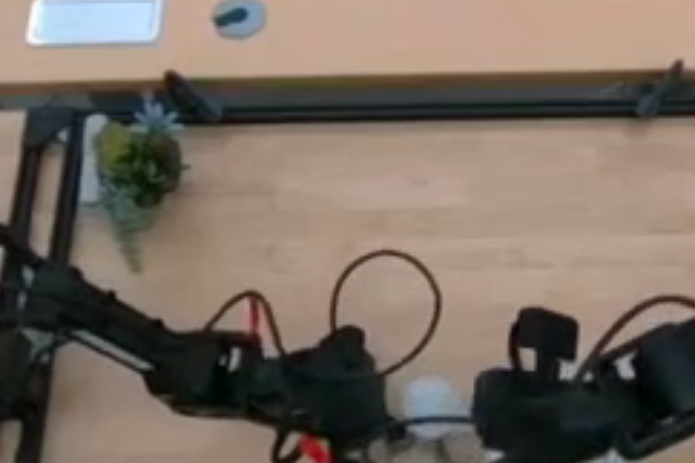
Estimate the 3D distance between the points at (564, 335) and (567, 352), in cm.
1.6
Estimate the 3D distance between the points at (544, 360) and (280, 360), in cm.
23.7
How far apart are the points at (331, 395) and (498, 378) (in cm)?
16.6
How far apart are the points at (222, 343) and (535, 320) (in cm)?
29.4
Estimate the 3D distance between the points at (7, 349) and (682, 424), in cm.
63.8
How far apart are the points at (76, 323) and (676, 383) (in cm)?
46.0
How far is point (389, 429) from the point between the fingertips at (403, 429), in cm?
3.0
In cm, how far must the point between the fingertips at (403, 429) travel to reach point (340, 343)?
12.3
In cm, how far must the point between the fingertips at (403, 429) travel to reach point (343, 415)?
13.2
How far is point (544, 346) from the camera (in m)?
0.814
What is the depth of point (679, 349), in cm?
66.8
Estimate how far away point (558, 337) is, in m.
0.826
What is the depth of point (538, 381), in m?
0.769
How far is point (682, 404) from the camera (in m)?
0.655
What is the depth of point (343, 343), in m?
0.974
